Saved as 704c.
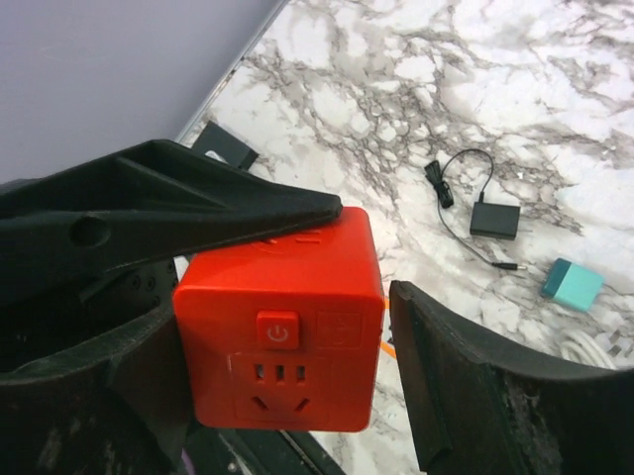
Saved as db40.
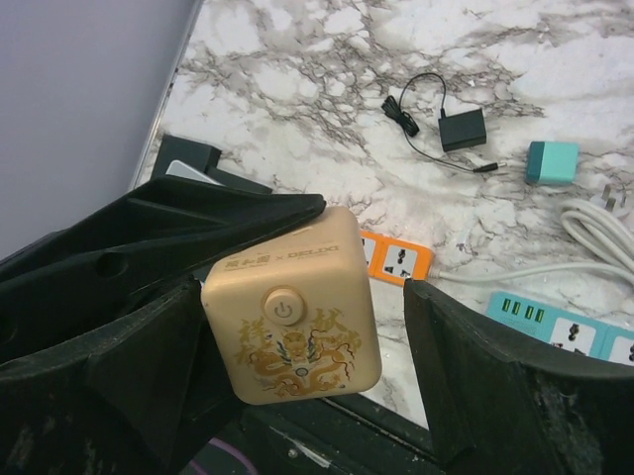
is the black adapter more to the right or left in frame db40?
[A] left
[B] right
[B]
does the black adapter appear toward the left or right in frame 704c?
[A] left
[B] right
[B]
